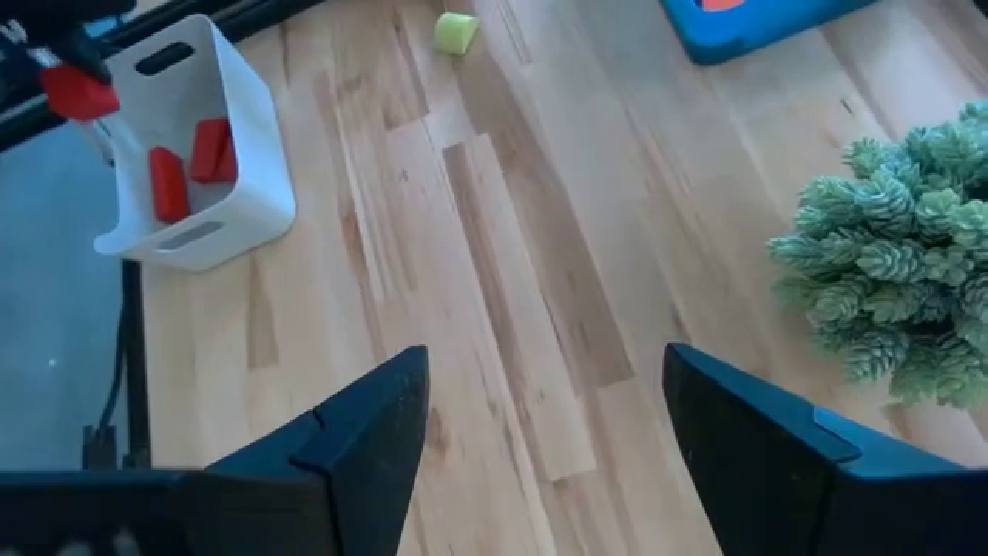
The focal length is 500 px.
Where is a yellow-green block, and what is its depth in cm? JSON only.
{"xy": [456, 33], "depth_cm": 44.7}
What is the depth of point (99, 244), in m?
0.390
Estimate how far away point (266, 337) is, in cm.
42.6
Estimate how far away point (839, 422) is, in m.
0.070
